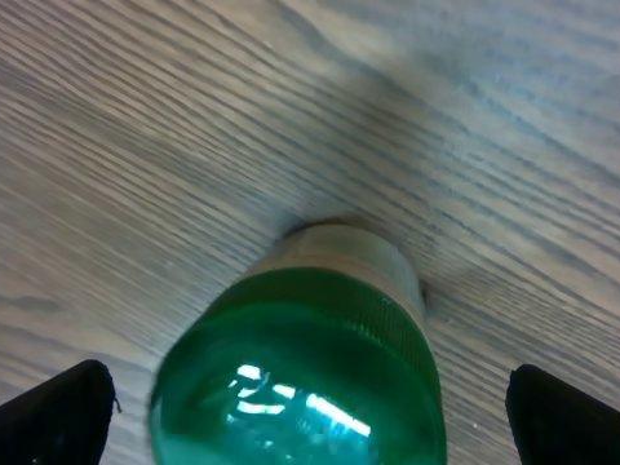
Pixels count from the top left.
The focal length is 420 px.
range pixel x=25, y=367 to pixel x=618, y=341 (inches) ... 10.3
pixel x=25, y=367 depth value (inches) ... 8.2
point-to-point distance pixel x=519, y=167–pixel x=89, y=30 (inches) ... 6.8
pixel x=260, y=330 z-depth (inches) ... 3.2
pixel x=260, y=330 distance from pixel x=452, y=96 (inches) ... 4.3
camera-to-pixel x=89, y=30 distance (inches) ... 6.5
